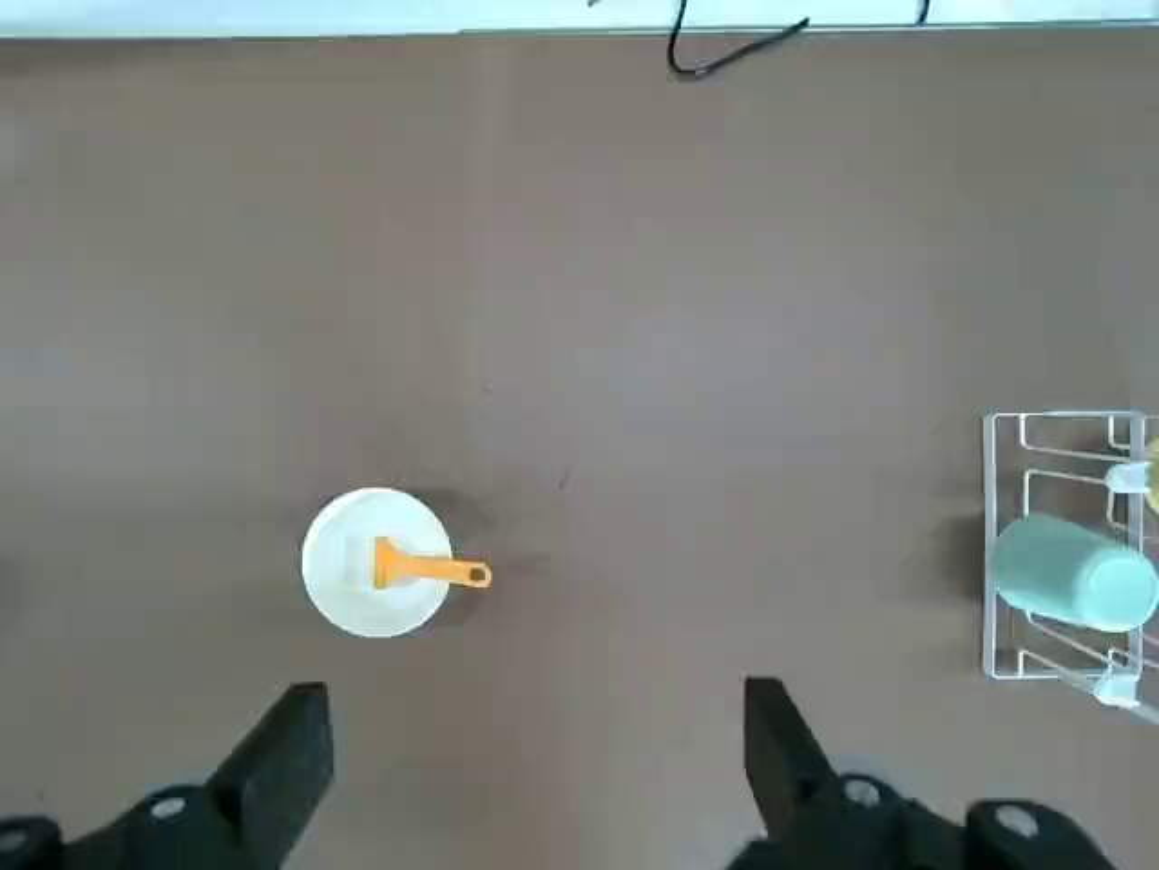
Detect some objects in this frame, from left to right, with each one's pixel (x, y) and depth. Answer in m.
1. white plate: [337, 546]; 0.579 m
2. orange brush: [392, 564]; 0.579 m
3. turquoise cup: [1049, 566]; 0.487 m
4. white dish rack: [1060, 461]; 0.609 m

